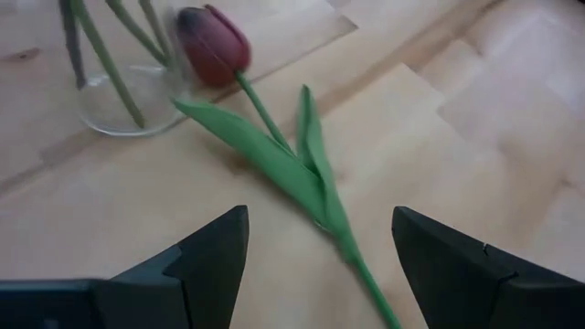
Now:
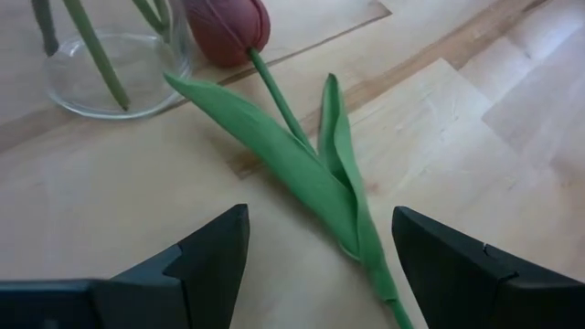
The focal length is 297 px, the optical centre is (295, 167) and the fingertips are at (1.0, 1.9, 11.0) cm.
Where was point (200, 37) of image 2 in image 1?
[196, 64]
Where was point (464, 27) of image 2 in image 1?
[424, 33]
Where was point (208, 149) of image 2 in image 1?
[208, 156]
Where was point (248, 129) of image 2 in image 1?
[238, 138]
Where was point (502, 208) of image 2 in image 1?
[453, 187]
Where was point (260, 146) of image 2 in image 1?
[249, 151]
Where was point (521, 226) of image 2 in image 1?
[470, 200]
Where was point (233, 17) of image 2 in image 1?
[220, 48]
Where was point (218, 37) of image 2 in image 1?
[209, 65]
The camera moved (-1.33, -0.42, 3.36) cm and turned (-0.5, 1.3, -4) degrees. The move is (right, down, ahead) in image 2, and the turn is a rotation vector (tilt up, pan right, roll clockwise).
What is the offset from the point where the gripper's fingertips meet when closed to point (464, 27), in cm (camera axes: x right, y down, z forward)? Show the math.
In image 1: (424, 33)
Lens distortion: small
Corrected for the turn = (424, 33) rotated by (0.5, -1.3, 4) degrees = (426, 40)
Parallax in x = 426 − 464 = -38 px
Pixels from centre = 426 − 295 = 131 px
Depth = (focal length × move right − pixels from centre × move ahead) ÷ parallax = (297 × (-1.33) − 131 × 3.36) ÷ (-38) = (-395.01 − 440.16) ÷ (-38) = -835.17 ÷ (-38) = 22.0 cm
Right of the camera ≈ 12.7 cm
Down from the camera ≈ -10.5 cm
Offset = (right, down, depth) − fingertips = (12.7, -10.5, 22.0) − (1.0, 1.9, 11.0) = (11.7, -12.4, 11.0) cm
Would closing now pinch that exact spot? no
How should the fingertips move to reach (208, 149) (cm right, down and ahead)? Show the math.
In image 1: (208, 156)
Lens distortion: small
Corrected for the turn = (208, 156) rotated by (0.5, -1.3, 4) degrees = (202, 147)
Parallax in x = 202 − 208 = -6 px, too small to triangulate
Estimated depth ≈ 14.0 cm
Right of the camera = (x − centre x) × depth ÷ focal length = (208 − 295) × 14.0 ÷ 297 = -4.1 cm
Down from the camera = (y − centre y) × depth ÷ focal length = (149 − 167) × 14.0 ÷ 297 = -0.8 cm
Offset = (right, down, depth) − fingertips = (-4.1, -0.8, 14.0) − (1.0, 1.9, 11.0) = (-5.1, -2.7, 3.0) cm
Would closing now pinch that exact spot? no
